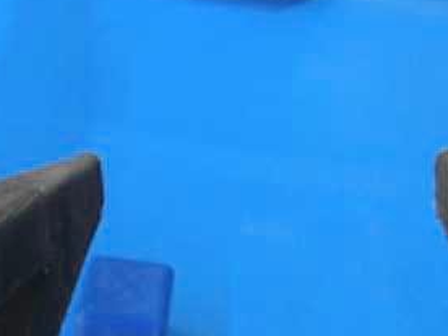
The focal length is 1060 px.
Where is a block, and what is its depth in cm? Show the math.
Location: (122, 322)
Opposite edges: (80, 317), (166, 326)
Size in the image = √((166 − 80)² + (326 − 317)²) = 86 px
Actual size ≈ 3.6 cm
Distance = focal length × actual size / size in the image = 1060 × 3.6 / 86 = 44.4 cm
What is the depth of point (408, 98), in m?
0.68
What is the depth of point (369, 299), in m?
0.54
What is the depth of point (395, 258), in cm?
56.4
